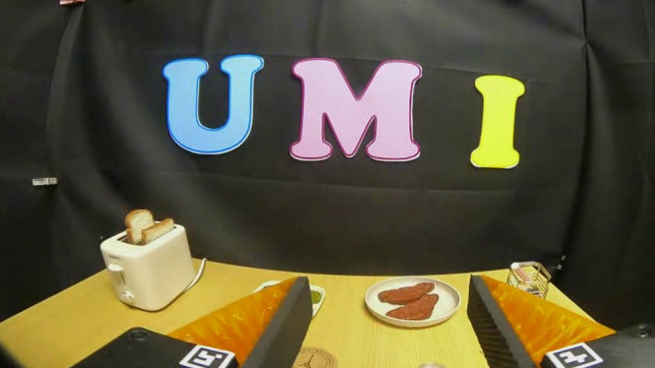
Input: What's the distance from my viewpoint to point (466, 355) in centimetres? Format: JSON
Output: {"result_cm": 45.0}
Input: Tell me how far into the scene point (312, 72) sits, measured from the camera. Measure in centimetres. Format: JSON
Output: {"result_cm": 83.2}
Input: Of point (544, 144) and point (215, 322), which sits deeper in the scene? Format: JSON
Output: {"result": "point (544, 144)"}
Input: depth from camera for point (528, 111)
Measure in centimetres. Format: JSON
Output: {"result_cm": 79.8}
